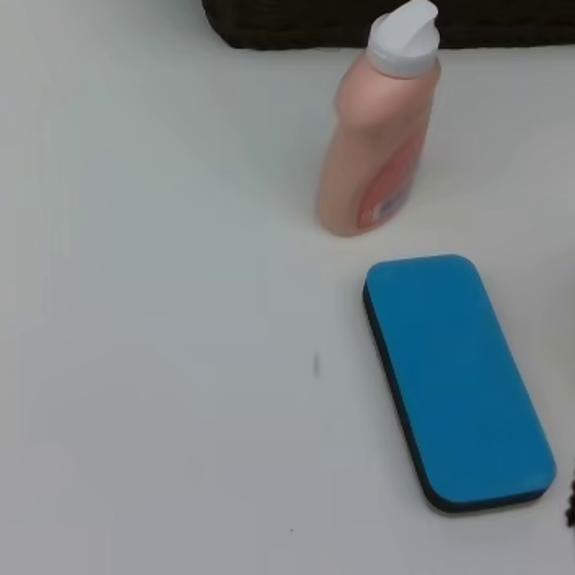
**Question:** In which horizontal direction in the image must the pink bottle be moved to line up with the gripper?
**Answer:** Left

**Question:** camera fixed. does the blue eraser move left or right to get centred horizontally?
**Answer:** Left

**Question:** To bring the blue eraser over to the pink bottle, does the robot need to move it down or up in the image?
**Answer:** Up

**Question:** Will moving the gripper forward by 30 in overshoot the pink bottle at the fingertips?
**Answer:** Yes

